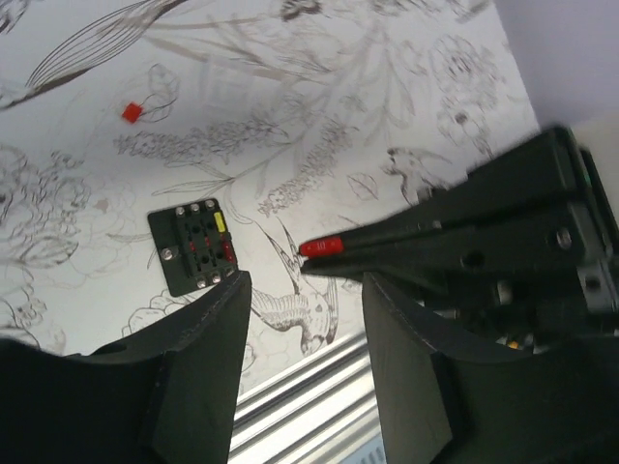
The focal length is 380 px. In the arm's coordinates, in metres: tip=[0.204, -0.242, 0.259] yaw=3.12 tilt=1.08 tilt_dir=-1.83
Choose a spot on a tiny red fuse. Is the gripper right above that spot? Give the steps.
Tiny red fuse: at (325, 246)
Where the gripper would land: (203, 287)
Gap right in the image ≈ 0.024 m
Gap up in the image ≈ 0.017 m
Image right, in the arm's axes = (cos(yaw), sin(yaw)) = (cos(3.12), sin(3.12)) = (-1.000, 0.022)
Image up, in the arm's axes = (-sin(yaw), cos(yaw)) = (-0.022, -1.000)
Move = gap right · image right + gap up · image up = 0.024 · (-1.000, 0.022) + 0.017 · (-0.022, -1.000) = (-0.024, -0.016) m
Goal = tip + move = (0.204, -0.242) + (-0.024, -0.016) = (0.180, -0.258) m
Distance to move = √((-0.024)² + (-0.016)²) = 0.029 m
Lined up (within 0.02 m)? 0.029 ≥ 0.02, so no
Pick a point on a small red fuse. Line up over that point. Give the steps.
Small red fuse: at (132, 113)
Where the gripper would land: (203, 287)
Gap right in the image ≈ -0.076 m
Gap up in the image ≈ 0.169 m
Image right, in the arm's axes = (cos(yaw), sin(yaw)) = (cos(3.12), sin(3.12)) = (-1.000, 0.022)
Image up, in the arm's axes = (-sin(yaw), cos(yaw)) = (-0.022, -1.000)
Move = gap right · image right + gap up · image up = -0.076 · (-1.000, 0.022) + 0.169 · (-0.022, -1.000) = (0.072, -0.171) m
Goal = tip + move = (0.204, -0.242) + (0.072, -0.171) = (0.276, -0.413) m
Distance to move = √(0.072² + (-0.171)²) = 0.186 m
Lined up to begin with (within 0.02 m)? 0.186 ≥ 0.02, so no
